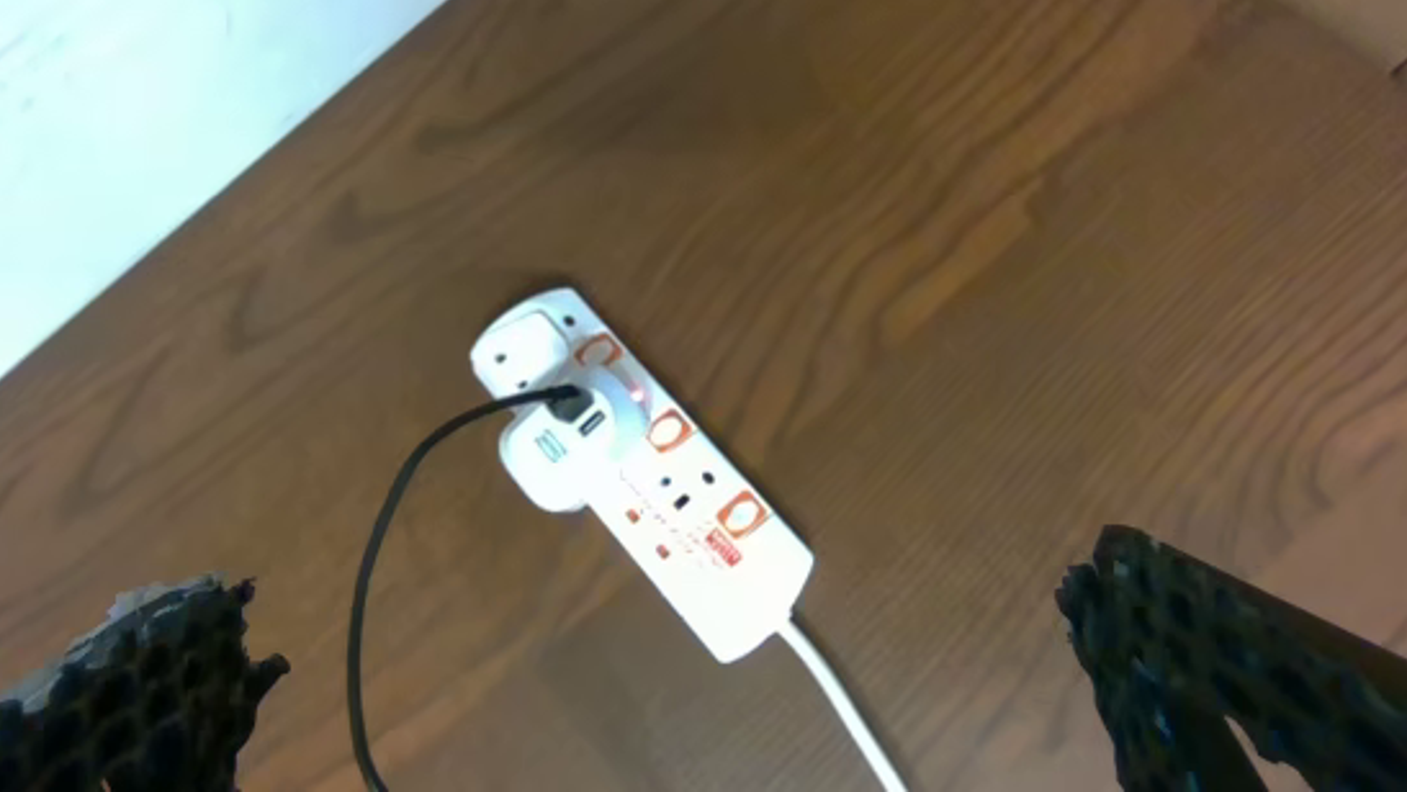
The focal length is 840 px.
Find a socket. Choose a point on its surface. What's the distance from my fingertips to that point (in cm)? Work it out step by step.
Where the fingertips would meet: at (630, 631), depth ≈ 9.5 cm
Socket: at (631, 461), depth ≈ 41.5 cm
Ahead = object depth − fingertip depth = 41.5 − 9.5 = 32.0 cm
Right of the fingertips ≈ 0.0 cm
Down from the fingertips ≈ 3.3 cm
Straight-line distance = √(ahead² + right² + down²) = √(32.0² + 0.0² + 3.3²) = 32.2 cm
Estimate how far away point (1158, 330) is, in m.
0.410
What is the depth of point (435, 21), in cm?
54.4
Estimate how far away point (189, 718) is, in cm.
8.1
